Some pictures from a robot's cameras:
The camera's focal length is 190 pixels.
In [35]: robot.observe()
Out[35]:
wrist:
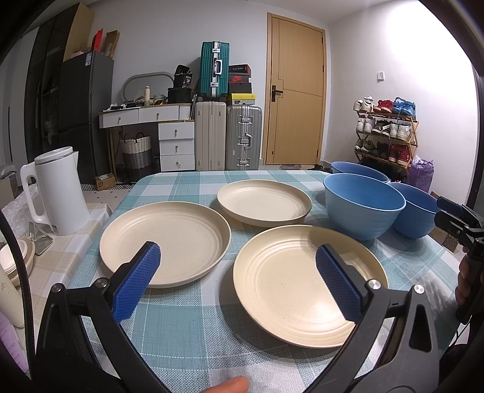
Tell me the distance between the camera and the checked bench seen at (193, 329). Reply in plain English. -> The checked bench seen at (193, 329) sits about 13.7 cm away.
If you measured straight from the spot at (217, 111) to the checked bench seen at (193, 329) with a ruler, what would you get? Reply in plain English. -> Close to 174.8 cm.
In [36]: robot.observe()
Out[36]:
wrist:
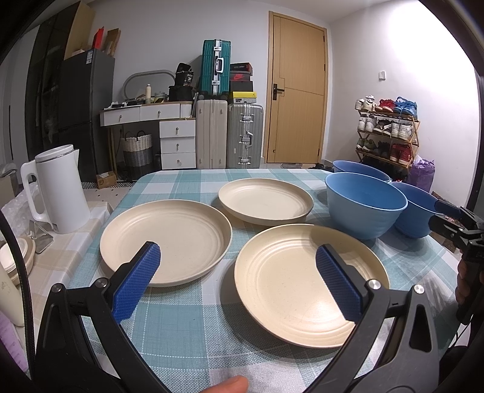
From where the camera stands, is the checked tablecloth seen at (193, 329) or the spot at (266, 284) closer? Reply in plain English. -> The checked tablecloth seen at (193, 329), it seems.
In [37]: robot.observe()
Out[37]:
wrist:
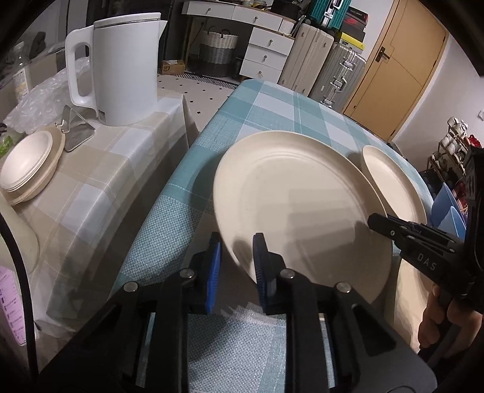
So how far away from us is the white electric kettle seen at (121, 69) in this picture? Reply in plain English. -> 22.3 cm.
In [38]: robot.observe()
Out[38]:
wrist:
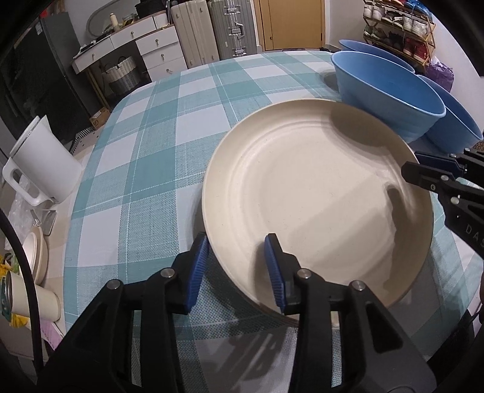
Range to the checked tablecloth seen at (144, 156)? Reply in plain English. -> 22.8 cm or so.
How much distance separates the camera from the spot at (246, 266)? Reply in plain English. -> Roughly 11.1 cm.
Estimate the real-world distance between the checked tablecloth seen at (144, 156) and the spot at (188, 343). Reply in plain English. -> Roughly 22.5 cm.
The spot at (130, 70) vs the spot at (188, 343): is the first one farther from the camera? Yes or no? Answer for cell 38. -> Yes.
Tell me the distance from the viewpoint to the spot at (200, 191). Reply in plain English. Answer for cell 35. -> It's about 45.4 cm away.
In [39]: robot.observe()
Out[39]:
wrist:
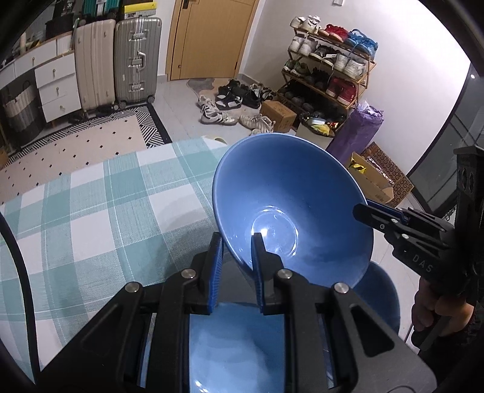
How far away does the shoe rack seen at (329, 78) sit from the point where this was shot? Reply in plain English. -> 107.0 cm, roughly.
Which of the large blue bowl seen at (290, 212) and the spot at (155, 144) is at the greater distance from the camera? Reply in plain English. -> The spot at (155, 144), it's more distant.
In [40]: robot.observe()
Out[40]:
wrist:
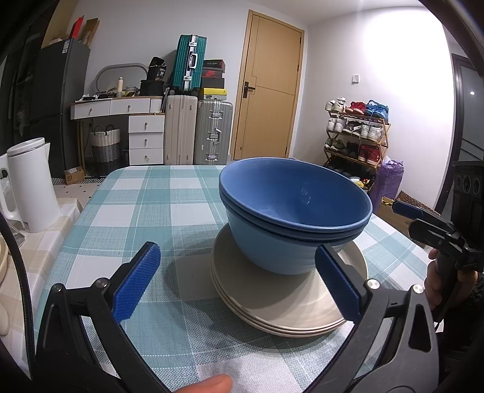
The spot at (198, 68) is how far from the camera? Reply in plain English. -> Estimated at 150.3 cm.
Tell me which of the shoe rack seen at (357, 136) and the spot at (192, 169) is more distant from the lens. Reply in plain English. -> The shoe rack seen at (357, 136) sits farther back.
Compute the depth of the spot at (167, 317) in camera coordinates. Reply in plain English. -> Its depth is about 14.0 cm.
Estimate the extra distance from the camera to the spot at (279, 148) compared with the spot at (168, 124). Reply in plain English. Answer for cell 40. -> 114.9 cm farther.
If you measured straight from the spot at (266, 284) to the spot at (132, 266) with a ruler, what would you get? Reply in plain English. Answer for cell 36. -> Around 15.8 cm, point to point.
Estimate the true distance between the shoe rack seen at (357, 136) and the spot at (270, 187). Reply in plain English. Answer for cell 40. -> ~162.0 cm
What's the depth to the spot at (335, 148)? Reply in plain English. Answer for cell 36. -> About 238.2 cm.
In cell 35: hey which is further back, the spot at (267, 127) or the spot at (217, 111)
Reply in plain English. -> The farther one is the spot at (267, 127).
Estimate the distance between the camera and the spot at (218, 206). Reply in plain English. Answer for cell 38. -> Depth: 13.2 cm.
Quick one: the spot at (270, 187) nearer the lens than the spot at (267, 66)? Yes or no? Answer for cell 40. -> Yes.
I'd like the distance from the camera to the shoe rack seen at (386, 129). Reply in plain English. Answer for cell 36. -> Estimated at 116.6 cm.
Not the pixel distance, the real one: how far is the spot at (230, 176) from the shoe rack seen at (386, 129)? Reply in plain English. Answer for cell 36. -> Around 156.0 cm.
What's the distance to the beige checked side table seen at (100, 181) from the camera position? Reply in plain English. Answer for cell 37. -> 21.9 cm, roughly.
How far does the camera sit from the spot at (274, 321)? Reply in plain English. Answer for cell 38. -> The spot at (274, 321) sits about 10.7 cm away.
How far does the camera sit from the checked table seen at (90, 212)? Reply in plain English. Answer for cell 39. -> Roughly 22.7 cm.
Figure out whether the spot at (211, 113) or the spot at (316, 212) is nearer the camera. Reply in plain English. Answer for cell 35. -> Looks like the spot at (316, 212).
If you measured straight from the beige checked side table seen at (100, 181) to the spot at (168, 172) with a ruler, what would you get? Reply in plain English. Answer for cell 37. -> Just about 22.8 cm.
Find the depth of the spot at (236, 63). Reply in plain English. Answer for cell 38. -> 39.0 cm or so.
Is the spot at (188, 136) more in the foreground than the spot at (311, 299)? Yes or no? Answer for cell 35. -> No.
